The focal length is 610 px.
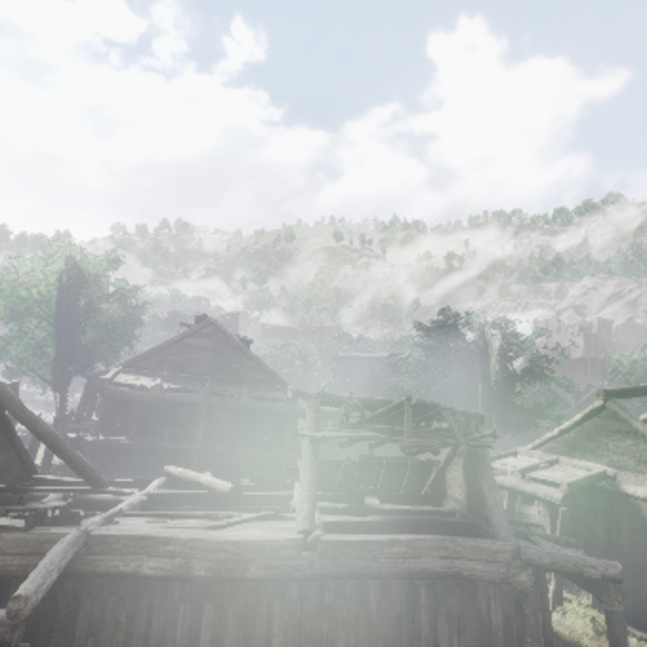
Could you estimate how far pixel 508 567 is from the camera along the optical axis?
13001 mm

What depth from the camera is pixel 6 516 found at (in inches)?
549

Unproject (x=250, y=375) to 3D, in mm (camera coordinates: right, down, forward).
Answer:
(-3640, 2776, 32900)

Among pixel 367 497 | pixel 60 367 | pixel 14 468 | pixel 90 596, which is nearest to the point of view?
pixel 90 596

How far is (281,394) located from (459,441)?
1771cm

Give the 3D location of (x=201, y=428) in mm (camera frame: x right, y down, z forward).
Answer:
(-5585, 5005, 29682)

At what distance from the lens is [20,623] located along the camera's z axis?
1075cm

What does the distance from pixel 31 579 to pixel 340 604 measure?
5.85 metres

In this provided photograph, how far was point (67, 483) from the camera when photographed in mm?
21738

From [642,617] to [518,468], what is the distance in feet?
20.1

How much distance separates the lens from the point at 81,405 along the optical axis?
1411 inches

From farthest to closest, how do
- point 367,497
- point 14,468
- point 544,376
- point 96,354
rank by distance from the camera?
1. point 96,354
2. point 544,376
3. point 14,468
4. point 367,497

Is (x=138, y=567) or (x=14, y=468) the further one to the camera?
(x=14, y=468)

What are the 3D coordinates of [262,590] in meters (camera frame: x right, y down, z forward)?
(-1.19, 5.56, 12.96)

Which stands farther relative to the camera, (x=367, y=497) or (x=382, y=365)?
(x=382, y=365)

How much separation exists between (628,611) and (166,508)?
15617 mm

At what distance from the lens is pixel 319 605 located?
12904 mm

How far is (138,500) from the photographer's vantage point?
1759 centimetres

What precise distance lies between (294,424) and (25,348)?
18724mm

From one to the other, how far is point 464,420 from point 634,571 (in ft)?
31.3

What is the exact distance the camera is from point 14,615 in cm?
1059

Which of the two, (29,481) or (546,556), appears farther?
(29,481)

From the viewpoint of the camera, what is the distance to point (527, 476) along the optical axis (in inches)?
873
